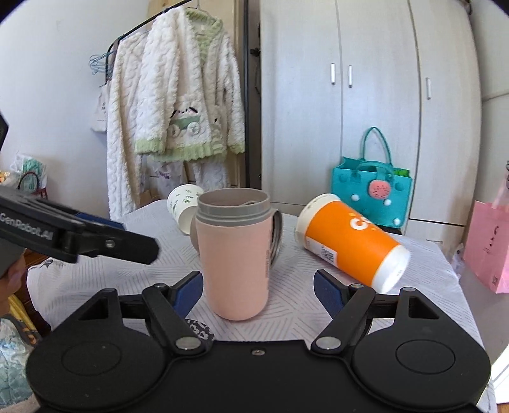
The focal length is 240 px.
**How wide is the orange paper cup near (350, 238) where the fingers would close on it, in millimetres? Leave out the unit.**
69

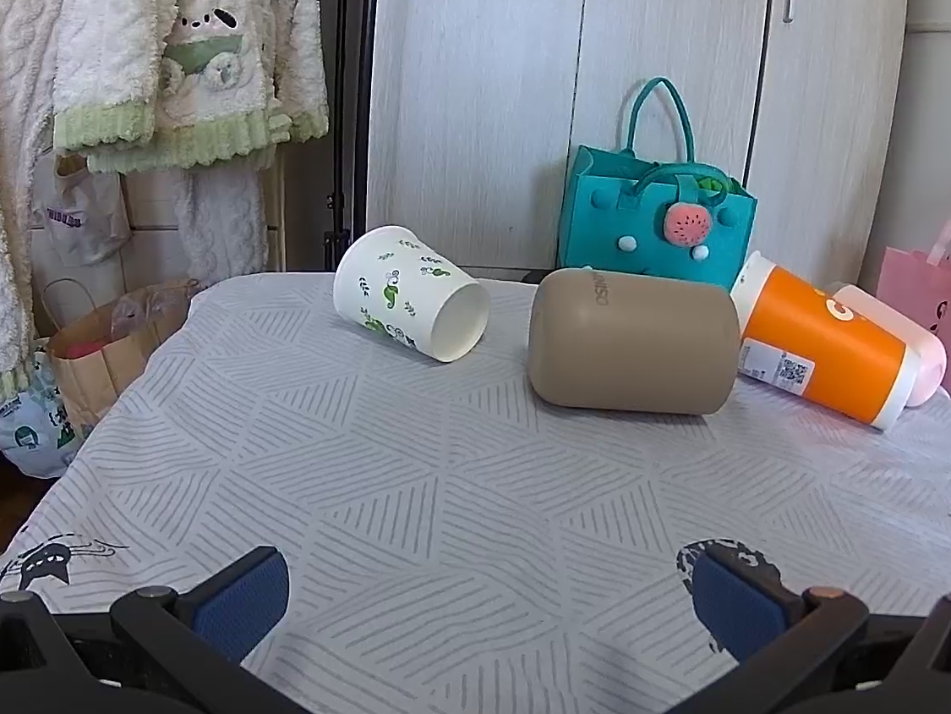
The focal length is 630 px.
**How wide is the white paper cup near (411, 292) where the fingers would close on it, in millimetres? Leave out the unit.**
59

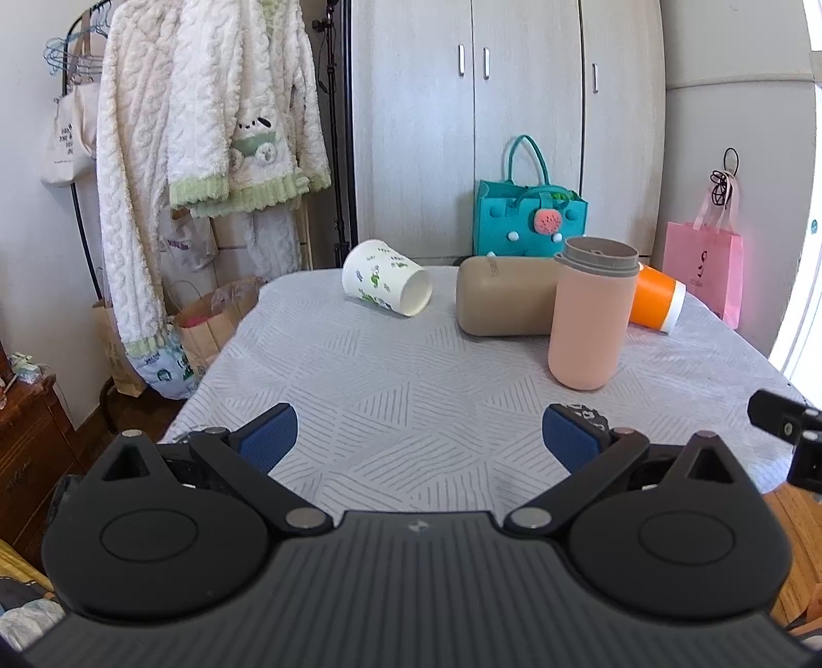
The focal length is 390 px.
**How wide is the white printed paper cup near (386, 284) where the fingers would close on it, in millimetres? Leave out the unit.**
61

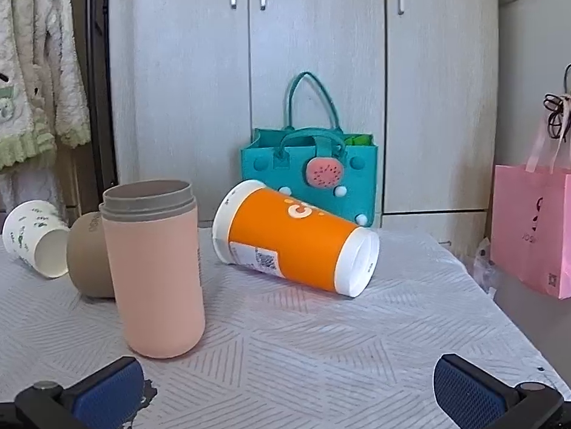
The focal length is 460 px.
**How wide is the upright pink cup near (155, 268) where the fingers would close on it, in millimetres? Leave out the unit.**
60

